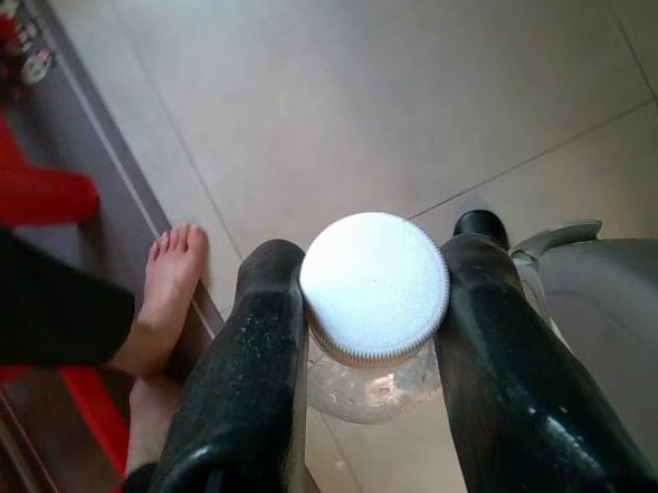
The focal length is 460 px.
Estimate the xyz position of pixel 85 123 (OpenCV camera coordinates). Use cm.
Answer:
(-38.9, -19.7, 73.1)

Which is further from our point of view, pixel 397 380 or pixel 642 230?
pixel 642 230

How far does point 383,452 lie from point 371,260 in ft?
2.28

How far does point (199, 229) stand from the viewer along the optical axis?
70.6 cm

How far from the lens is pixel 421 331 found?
0.254ft

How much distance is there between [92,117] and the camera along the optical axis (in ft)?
2.39

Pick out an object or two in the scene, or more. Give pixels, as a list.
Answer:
- clear water bottle (374, 284)
- red stool (31, 190)

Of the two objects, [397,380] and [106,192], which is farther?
[106,192]

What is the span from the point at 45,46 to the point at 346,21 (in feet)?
1.60

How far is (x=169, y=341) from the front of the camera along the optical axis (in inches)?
26.56

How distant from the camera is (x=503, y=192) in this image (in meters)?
0.60

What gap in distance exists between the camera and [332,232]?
8.9 cm

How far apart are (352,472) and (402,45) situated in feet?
2.10

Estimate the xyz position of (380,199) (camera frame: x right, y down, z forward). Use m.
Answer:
(0.071, -0.066, 0.637)

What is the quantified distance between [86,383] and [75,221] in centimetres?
25.3

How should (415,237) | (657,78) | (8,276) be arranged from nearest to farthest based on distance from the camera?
(415,237)
(8,276)
(657,78)

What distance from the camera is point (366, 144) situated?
2.102 feet

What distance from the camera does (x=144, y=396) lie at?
664 millimetres
